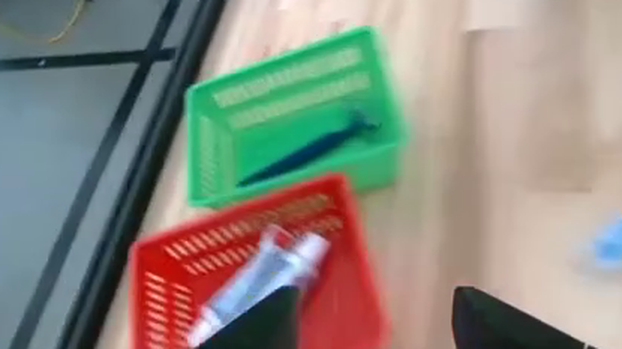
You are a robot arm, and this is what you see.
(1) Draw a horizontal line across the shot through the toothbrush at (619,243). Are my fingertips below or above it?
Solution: The fingertips appear below the toothbrush at (619,243) in the shot.
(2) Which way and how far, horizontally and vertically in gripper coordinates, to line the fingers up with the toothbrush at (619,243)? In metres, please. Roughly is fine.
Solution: It's 0.15 metres right and 0.05 metres down in the gripper's frame.
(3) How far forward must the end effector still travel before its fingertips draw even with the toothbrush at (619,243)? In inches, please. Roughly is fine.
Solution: It's 6 inches.
